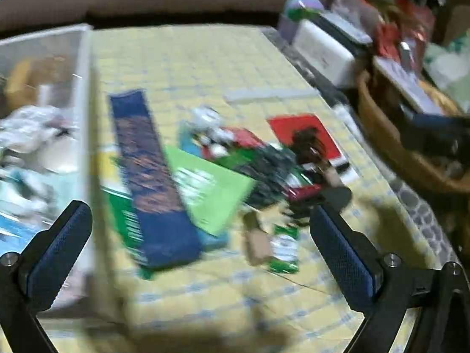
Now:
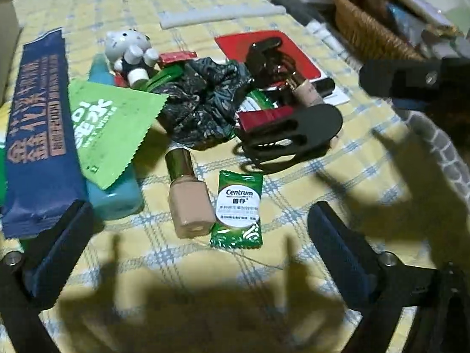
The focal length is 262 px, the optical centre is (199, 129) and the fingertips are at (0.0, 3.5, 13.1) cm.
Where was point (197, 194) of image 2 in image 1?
[264, 240]
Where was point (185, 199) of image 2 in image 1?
[258, 244]
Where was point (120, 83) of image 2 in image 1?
[207, 156]
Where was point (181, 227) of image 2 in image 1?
[255, 259]
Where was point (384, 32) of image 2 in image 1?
[391, 130]
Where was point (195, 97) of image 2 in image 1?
[262, 175]
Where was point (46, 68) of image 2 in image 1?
[142, 130]
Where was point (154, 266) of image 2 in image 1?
[234, 282]
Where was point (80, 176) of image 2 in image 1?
[190, 224]
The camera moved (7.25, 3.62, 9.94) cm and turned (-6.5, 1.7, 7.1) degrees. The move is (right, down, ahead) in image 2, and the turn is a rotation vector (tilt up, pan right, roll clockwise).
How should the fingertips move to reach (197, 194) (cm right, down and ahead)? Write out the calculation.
In image 1: (264, 240)
Lens distortion: too large to triangulate
Estimated depth ≈ 16.1 cm
Right of the camera = (x - centre x) × depth / focal length = (197 - 199) × 16.1 / 262 = -0.1 cm
Down from the camera = (y - centre y) × depth / focal length = (194 - 129) × 16.1 / 262 = 4.0 cm
From the fingertips = (right, down, depth) - fingertips = (-0.1, 4.0, 16.1) - (0.0, 3.5, 13.1) = (-0.1, 0.5, 3.0) cm
Between the fingers? no
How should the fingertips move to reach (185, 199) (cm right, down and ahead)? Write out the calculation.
In image 1: (258, 244)
Lens distortion: too large to triangulate
Estimated depth ≈ 15.8 cm
Right of the camera = (x - centre x) × depth / focal length = (185 - 199) × 15.8 / 262 = -0.8 cm
Down from the camera = (y - centre y) × depth / focal length = (199 - 129) × 15.8 / 262 = 4.2 cm
From the fingertips = (right, down, depth) - fingertips = (-0.8, 4.2, 15.8) - (0.0, 3.5, 13.1) = (-0.8, 0.7, 2.7) cm
Between the fingers? no
